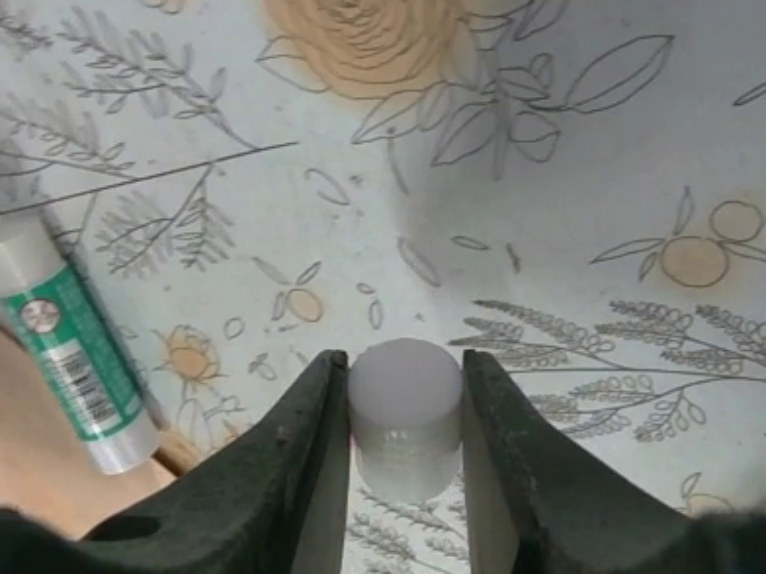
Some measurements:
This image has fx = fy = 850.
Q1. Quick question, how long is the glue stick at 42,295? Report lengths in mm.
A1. 75

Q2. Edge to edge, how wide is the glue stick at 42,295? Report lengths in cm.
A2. 1.9

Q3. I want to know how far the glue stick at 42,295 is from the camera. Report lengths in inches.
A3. 8.5

